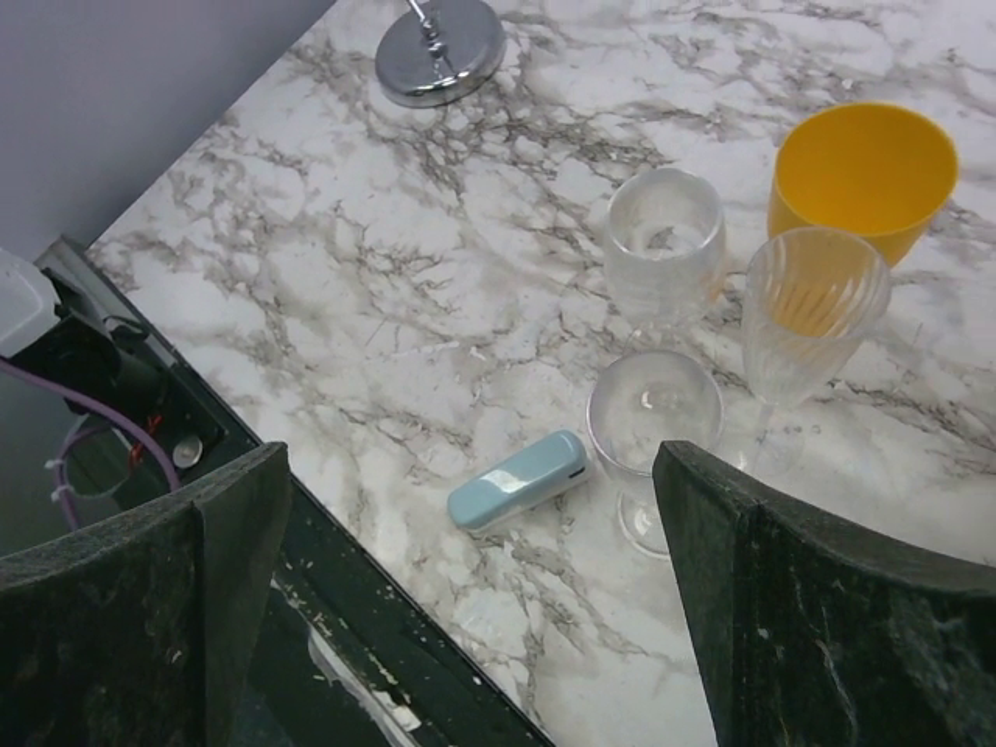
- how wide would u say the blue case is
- Maybe 1.5 in.
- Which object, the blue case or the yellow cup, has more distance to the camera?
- That would be the blue case.
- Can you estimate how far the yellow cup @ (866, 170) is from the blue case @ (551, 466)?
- About 9.9 in, straight-line.
